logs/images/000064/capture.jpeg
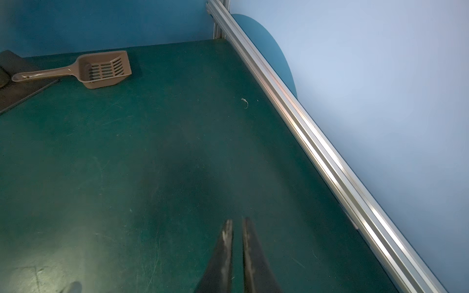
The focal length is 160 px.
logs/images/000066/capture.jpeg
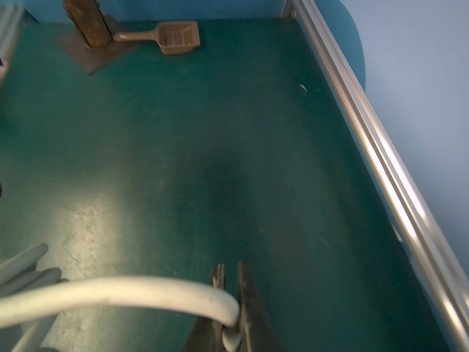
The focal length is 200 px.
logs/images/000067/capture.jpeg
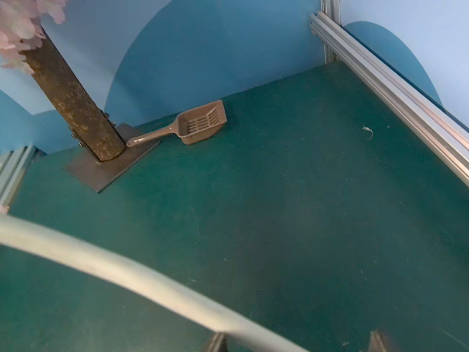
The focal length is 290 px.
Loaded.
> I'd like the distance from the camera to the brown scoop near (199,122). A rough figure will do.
Approx. 67 centimetres
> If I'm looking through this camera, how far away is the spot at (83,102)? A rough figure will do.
Approx. 57 centimetres
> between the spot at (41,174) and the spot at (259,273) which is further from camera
The spot at (41,174)
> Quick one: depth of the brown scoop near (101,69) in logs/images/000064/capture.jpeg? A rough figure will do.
Approx. 38 centimetres
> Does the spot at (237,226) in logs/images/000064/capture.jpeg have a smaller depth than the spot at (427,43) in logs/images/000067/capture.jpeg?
Yes
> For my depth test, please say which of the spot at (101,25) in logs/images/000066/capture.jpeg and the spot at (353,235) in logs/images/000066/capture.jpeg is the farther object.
The spot at (101,25) in logs/images/000066/capture.jpeg
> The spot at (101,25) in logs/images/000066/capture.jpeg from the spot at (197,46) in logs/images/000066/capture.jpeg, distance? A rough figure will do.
Approx. 21 centimetres
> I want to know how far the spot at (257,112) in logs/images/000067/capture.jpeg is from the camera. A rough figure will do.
Approx. 64 centimetres
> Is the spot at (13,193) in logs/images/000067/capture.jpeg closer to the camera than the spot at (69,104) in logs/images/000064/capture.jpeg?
No
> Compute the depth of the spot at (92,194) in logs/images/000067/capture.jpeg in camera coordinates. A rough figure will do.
Approx. 60 centimetres
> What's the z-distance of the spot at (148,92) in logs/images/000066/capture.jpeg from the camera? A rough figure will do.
Approx. 42 centimetres
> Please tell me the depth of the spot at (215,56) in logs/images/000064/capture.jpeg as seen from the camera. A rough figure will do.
Approx. 51 centimetres
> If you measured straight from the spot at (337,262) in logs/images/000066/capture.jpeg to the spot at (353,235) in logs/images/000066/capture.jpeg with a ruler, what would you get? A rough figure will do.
Approx. 6 centimetres
